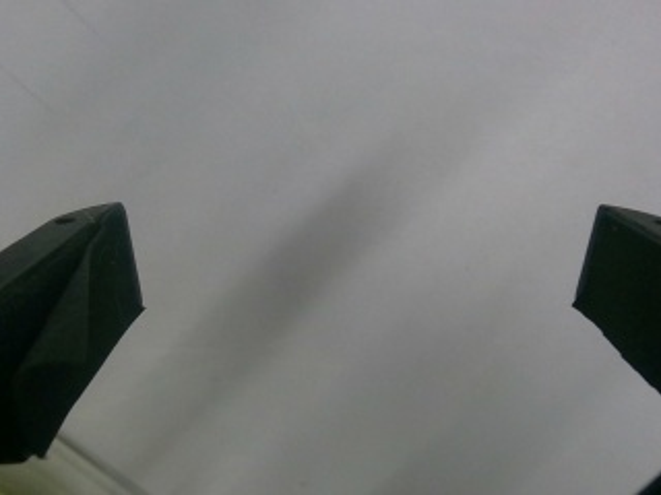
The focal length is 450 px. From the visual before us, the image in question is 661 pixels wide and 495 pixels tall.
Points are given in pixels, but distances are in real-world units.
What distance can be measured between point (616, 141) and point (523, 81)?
0.044 m

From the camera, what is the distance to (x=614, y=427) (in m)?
0.189

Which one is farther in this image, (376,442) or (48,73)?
(376,442)

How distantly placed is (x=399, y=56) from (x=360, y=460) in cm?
15.8

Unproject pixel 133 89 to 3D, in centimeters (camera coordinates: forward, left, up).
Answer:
(15.4, 6.7, 5.4)

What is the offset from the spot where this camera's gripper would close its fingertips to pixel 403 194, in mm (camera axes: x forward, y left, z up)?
(59, -20, 15)

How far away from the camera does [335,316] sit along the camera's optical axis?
0.173m

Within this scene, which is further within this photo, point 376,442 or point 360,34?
point 376,442

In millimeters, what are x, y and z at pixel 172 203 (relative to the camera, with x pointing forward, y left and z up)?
(161, 56, 16)

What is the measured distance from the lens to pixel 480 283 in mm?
174

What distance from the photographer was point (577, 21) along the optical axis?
0.159 metres

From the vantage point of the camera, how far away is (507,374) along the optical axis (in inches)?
7.15

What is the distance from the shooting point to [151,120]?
0.511 feet

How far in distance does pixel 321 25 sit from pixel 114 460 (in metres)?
0.182

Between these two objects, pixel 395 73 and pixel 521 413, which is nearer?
pixel 395 73

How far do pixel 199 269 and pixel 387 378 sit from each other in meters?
0.085

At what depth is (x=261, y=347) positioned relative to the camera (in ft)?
0.567

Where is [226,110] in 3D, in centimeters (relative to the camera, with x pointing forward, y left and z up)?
(15.7, 3.6, 4.8)

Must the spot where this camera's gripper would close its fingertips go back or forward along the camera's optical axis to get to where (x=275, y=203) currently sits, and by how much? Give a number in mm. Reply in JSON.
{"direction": "forward", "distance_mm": 56}

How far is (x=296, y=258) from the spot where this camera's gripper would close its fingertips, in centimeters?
6.4

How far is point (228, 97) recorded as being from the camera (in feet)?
0.513

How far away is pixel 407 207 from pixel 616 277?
0.293 feet

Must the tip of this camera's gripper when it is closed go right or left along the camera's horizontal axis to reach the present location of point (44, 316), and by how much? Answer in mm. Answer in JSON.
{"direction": "left", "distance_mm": 48}

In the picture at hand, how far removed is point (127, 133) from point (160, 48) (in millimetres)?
31

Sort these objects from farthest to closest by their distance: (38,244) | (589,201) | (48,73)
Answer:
(589,201) → (48,73) → (38,244)

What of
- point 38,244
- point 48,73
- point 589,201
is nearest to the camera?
point 38,244

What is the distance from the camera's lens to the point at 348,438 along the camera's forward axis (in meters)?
0.182
